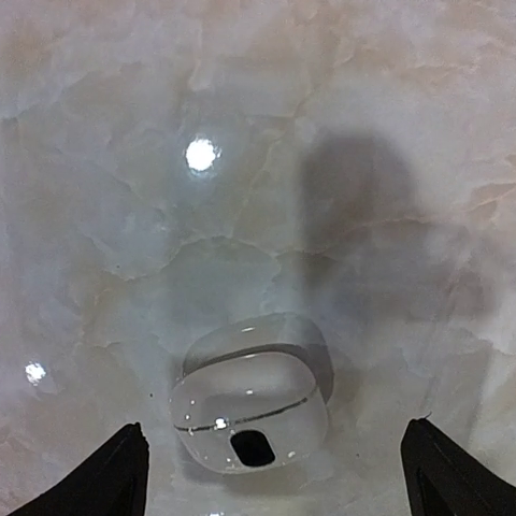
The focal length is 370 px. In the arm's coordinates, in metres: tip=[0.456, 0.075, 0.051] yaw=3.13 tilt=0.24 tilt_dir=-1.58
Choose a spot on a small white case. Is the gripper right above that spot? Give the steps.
Small white case: pixel (248, 414)
Where the gripper would land: (274, 399)
Offset right in the picture ≈ -0.009 m
Offset up in the picture ≈ -0.005 m
Picture right, in the arm's axes = (cos(yaw), sin(yaw)) = (cos(3.13), sin(3.13)) = (-1.000, 0.012)
Picture up, in the arm's axes = (-sin(yaw), cos(yaw)) = (-0.012, -1.000)
Move = offset right * picture right + offset up * picture up = -0.009 * (-1.000, 0.012) + (-0.005) * (-0.012, -1.000) = (0.009, 0.005) m
Target = tip + move = (0.456, 0.075) + (0.009, 0.005) = (0.465, 0.080) m
Distance to move = sqrt(0.009^2 + 0.005^2) = 0.010 m
Lined up (within 0.02 m)? 0.010 < 0.02, so yes
